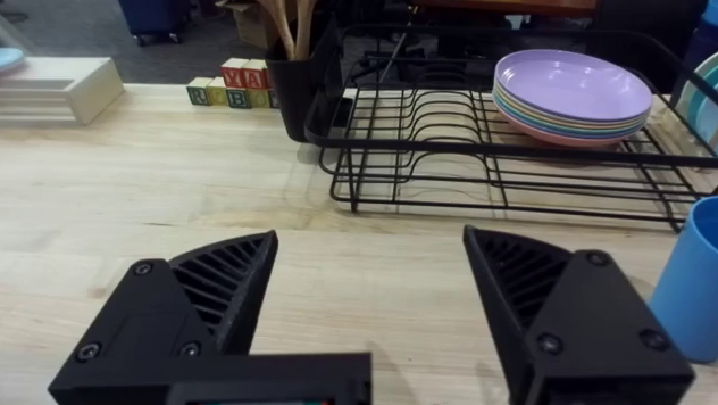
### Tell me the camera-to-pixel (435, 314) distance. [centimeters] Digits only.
33.2

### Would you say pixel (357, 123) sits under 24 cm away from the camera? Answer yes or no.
No

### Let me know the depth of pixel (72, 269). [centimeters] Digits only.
37.8

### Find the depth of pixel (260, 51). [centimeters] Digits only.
310.8

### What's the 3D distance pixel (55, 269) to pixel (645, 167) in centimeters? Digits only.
61.5

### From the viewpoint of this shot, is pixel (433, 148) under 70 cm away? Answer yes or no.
Yes

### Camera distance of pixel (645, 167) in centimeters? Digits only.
46.8

